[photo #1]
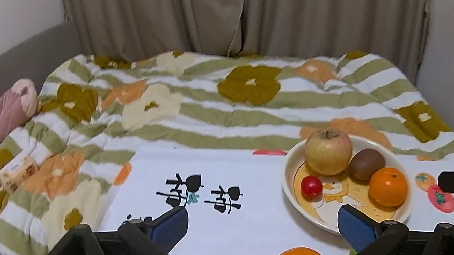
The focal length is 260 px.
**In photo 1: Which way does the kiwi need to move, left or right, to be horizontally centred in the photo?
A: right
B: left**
B

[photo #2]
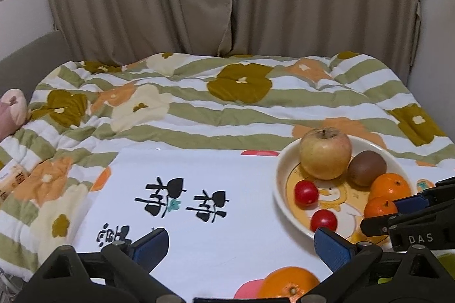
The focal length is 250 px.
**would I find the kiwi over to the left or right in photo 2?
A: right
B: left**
A

